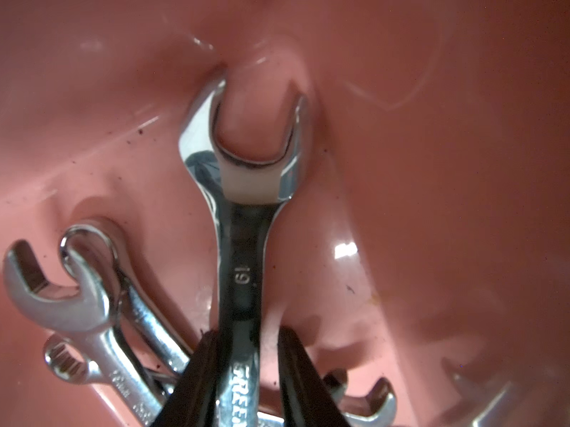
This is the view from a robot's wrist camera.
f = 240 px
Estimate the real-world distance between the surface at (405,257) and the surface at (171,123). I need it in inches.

3.6

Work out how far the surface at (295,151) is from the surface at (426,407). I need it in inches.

4.7

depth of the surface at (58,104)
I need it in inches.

2.7

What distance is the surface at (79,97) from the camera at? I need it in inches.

2.7

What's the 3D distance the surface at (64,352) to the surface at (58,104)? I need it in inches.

3.5

